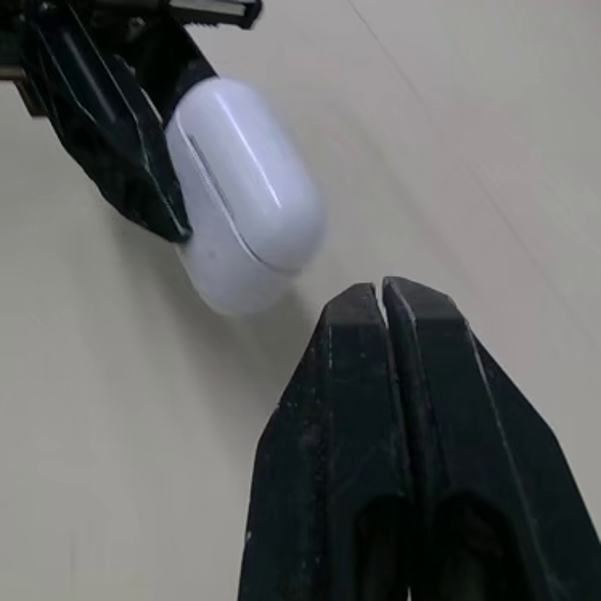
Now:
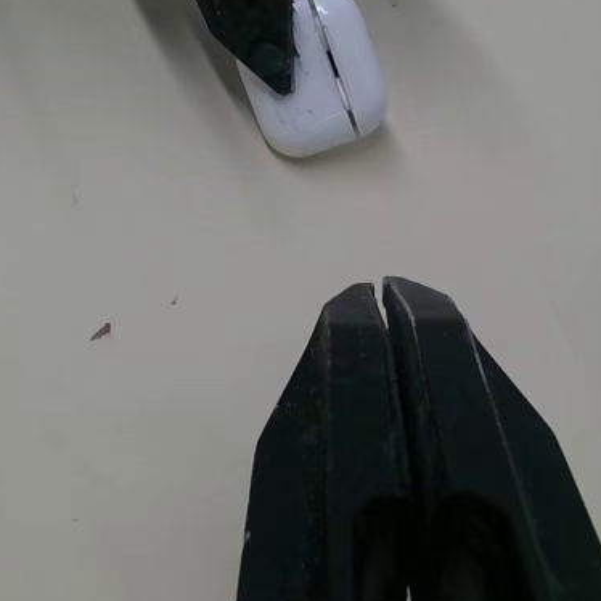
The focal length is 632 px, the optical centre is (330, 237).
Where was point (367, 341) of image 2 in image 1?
on the gripper
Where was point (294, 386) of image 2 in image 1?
on the gripper
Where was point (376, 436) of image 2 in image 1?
on the gripper
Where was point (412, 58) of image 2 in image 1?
hidden
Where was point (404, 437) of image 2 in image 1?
on the gripper
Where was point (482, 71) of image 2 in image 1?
hidden
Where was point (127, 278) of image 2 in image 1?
out of view
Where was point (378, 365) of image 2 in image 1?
on the gripper
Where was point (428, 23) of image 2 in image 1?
hidden
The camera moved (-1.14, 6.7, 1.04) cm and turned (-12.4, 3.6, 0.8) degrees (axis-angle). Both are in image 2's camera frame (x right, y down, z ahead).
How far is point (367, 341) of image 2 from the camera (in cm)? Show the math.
Match in image 1: it moves with the camera, so can't triangulate
Depth by eye ~ 7.5 cm
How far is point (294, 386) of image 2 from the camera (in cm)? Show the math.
Match in image 1: it moves with the camera, so can't triangulate
Depth by eye ~ 7.4 cm
